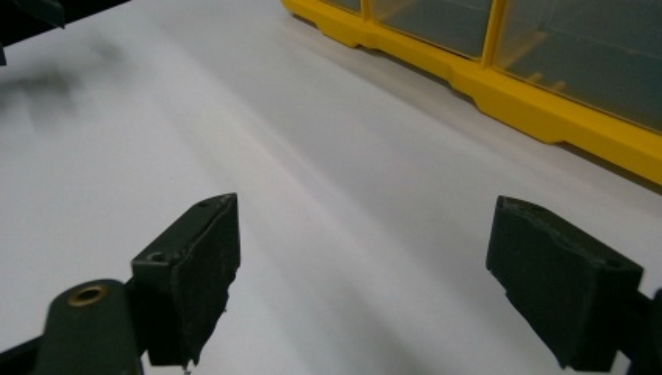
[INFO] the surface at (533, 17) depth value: 0.208 m
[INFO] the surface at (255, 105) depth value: 0.286 m
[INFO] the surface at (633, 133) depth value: 0.177 m
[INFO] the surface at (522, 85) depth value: 0.214 m
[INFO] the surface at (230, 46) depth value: 0.366 m
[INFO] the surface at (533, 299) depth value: 0.082 m
